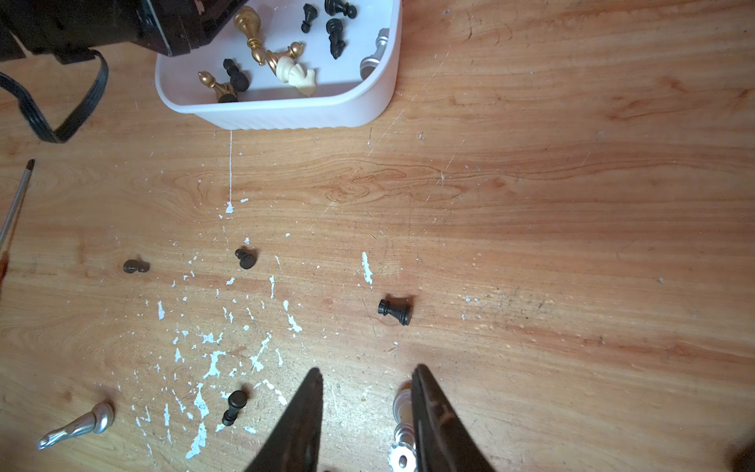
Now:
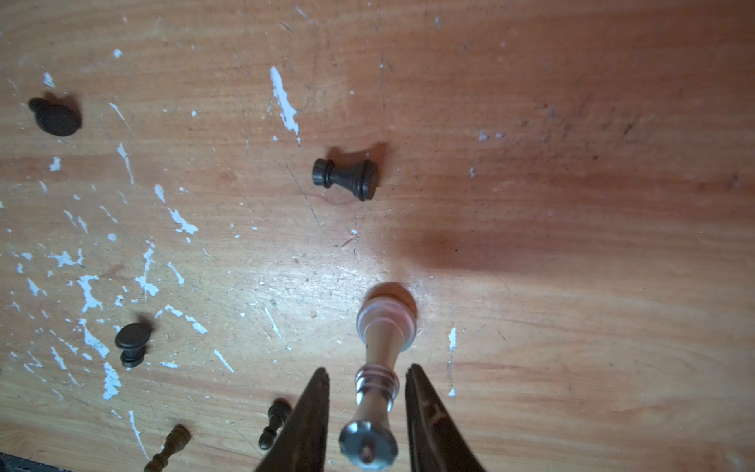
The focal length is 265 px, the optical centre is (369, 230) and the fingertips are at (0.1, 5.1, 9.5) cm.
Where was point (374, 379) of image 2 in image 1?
[406, 431]
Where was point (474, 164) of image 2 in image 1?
[464, 313]
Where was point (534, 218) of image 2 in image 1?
[499, 348]
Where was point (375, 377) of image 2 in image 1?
[407, 430]
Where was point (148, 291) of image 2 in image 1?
[255, 367]
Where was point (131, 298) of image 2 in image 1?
[242, 371]
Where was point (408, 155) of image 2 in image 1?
[429, 303]
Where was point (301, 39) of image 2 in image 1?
[379, 242]
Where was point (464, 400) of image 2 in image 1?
out of view
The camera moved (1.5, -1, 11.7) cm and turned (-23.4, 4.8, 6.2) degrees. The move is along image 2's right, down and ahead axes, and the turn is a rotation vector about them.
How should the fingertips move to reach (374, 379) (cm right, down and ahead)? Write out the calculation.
Match in image 1: (406, 431)
Lens distortion: small, but non-square pixels can throw off triangulation
Depth ≈ 10.2 cm
Right of the camera ≈ 0.2 cm
Down from the camera ≈ 5.4 cm
From the fingertips = (right, down, depth) - fingertips = (0.2, 5.4, 10.2) - (0.1, 5.1, 9.5) = (0.1, 0.3, 0.7) cm
Between the fingers? yes
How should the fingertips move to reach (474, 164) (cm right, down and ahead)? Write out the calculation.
Match in image 1: (464, 313)
Lens distortion: small
Without the rotation = (464, 313) rotated by (23.4, -4.8, -6.2) degrees = (439, 193)
Parallax in x = 439 - 474 = -35 px
Pixels from centre = 439 - 369 = 70 px
Depth = (focal length × move right - pixels from centre × move ahead) / parallax = (265 × 1.5 - 70 × 11.7) / (-35) = (397.5 - 819) / (-35) = -421.5 / (-35) = 12.0 cm
Right of the camera ≈ 4.8 cm
Down from the camera ≈ -2.8 cm
From the fingertips = (right, down, depth) - fingertips = (4.8, -2.8, 12.0) - (0.1, 5.1, 9.5) = (4.7, -7.9, 2.5) cm
Between the fingers? no
